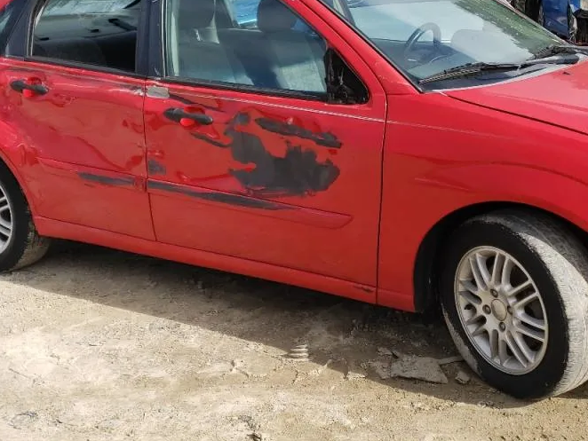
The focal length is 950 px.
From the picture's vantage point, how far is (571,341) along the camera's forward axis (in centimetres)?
331

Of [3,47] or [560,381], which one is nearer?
[560,381]

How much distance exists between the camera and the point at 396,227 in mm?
3672

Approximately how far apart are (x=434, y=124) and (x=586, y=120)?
548mm

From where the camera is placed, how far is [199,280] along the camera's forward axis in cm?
504

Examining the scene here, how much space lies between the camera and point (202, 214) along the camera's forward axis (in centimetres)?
427

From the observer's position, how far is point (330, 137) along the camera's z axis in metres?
3.77

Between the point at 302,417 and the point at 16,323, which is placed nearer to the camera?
the point at 302,417

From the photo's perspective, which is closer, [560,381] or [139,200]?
[560,381]

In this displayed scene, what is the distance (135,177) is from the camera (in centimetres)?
447

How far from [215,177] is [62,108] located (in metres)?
1.01

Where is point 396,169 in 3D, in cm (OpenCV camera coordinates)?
(39, -20, 361)

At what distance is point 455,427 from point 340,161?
110 cm

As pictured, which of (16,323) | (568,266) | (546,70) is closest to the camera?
(568,266)

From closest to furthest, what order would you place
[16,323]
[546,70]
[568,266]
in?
[568,266], [546,70], [16,323]

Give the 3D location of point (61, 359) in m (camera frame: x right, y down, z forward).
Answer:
(-1.01, 0.61, 4.25)

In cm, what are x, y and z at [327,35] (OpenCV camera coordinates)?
(14, -75, 384)

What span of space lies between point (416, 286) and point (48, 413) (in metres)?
1.51

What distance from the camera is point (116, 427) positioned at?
144 inches

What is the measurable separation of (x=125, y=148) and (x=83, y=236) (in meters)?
0.62

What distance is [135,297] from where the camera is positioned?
4893 mm

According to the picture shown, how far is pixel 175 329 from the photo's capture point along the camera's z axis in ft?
14.7

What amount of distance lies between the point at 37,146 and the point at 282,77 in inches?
59.5
